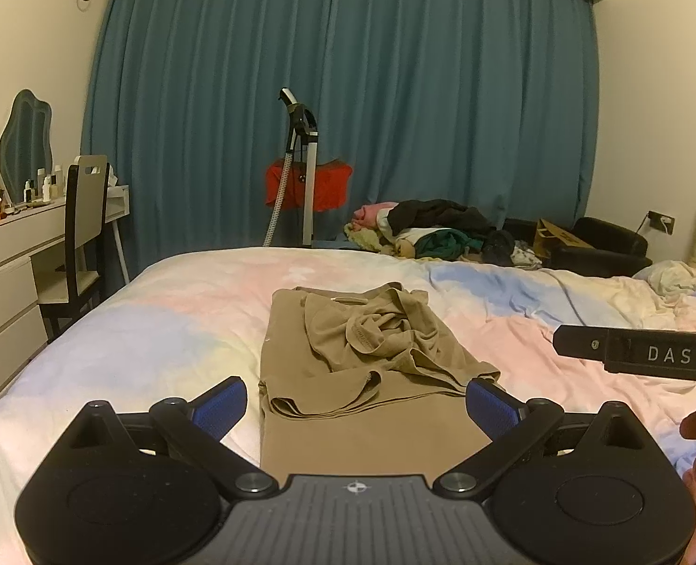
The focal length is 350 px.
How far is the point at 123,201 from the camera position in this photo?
5.018 ft

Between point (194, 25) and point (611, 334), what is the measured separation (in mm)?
2109

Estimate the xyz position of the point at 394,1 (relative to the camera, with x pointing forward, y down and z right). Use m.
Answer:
(1.378, -1.476, 0.233)

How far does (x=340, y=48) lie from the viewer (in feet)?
4.827

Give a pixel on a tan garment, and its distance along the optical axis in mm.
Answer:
[359, 369], 358 mm

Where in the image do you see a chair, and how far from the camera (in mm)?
(83, 233), 1053 mm

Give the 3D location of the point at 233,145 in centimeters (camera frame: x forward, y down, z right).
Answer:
(161.6, -69.4, -58.2)

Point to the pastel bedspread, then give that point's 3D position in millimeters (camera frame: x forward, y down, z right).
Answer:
[144,326], at (431, 61, -288)

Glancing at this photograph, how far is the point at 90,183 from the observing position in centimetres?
103.9

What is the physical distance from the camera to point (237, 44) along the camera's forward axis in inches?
56.52

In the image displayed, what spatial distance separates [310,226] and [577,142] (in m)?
1.710

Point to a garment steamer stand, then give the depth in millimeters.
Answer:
(309, 189), 1203 millimeters

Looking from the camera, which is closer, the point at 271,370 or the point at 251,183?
the point at 271,370

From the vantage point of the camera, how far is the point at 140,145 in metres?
1.560

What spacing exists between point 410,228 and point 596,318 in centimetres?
91.9

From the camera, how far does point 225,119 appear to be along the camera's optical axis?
5.150 feet

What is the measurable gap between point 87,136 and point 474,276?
2134 millimetres

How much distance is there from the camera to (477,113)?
158.2 centimetres

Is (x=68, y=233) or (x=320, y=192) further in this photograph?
(x=320, y=192)

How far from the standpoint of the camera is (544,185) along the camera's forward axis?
1755mm

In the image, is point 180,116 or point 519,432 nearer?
point 519,432

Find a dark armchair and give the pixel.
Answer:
(598,247)
